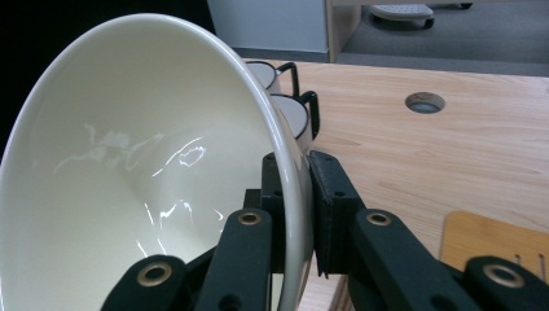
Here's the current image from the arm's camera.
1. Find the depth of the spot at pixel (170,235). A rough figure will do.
175 mm from the camera.
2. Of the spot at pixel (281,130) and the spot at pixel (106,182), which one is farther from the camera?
My answer is the spot at pixel (106,182).
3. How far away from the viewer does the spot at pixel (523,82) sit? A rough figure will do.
I'd estimate 373 mm.
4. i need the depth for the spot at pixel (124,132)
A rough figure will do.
The spot at pixel (124,132) sits about 172 mm away.
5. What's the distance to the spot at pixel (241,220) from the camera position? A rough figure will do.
Somewhere near 70 mm.
